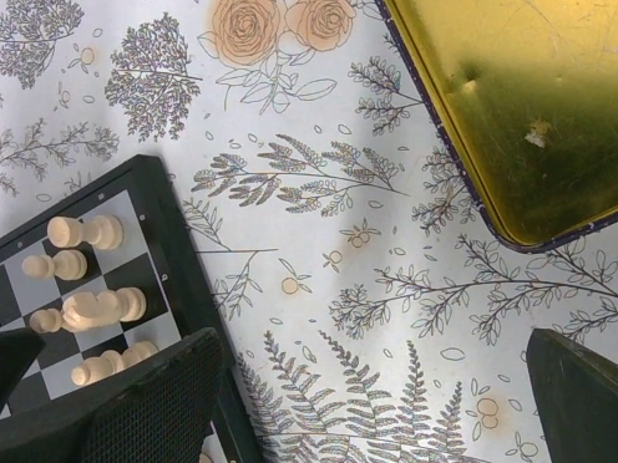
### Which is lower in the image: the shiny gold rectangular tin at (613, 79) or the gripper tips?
In the image, the gripper tips appear lower than the shiny gold rectangular tin at (613, 79).

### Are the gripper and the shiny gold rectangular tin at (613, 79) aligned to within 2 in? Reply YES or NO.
NO.

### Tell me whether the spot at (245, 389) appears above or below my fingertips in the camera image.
The spot at (245, 389) appears below the fingertips in the camera image.

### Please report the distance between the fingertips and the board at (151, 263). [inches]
6.3 in away.

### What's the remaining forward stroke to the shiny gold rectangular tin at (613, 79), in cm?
It's 10.7 cm.

